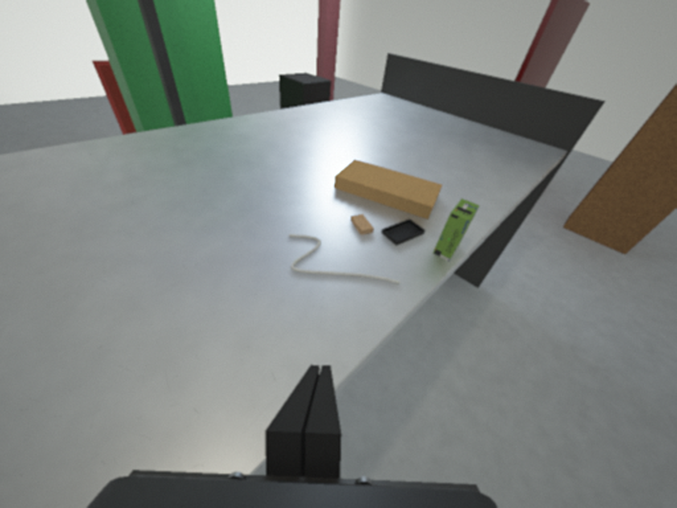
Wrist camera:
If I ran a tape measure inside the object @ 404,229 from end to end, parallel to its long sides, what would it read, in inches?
3
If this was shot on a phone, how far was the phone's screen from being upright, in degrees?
42
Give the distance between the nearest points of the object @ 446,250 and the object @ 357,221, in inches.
5
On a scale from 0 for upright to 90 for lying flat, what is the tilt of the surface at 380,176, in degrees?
90
